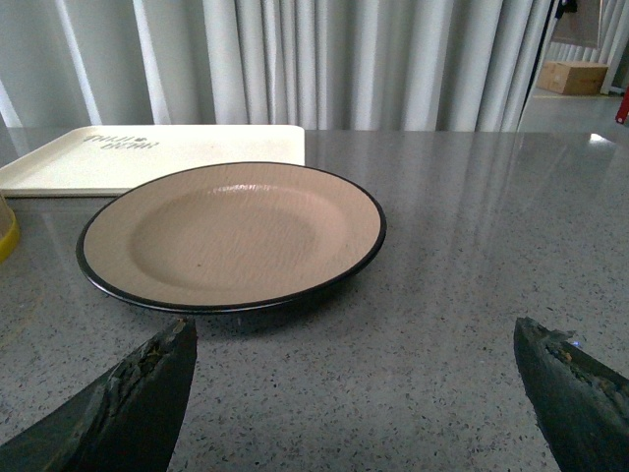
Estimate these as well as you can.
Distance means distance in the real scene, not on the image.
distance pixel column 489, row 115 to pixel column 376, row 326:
595 mm
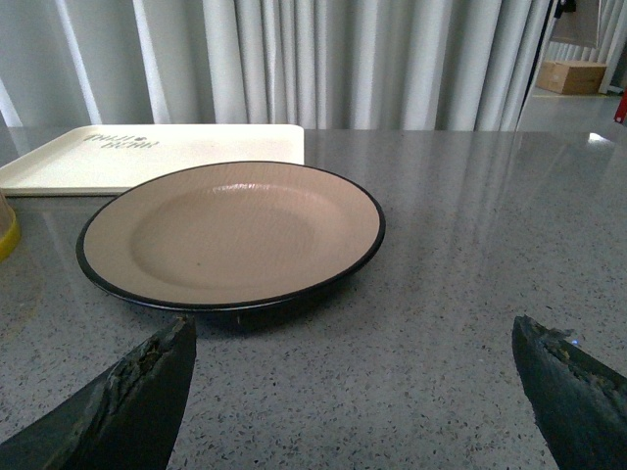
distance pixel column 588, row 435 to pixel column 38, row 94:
884 mm
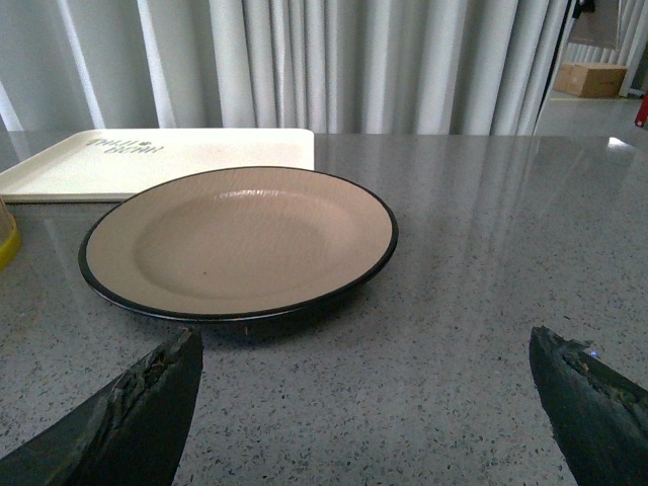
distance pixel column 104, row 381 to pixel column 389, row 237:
200 mm
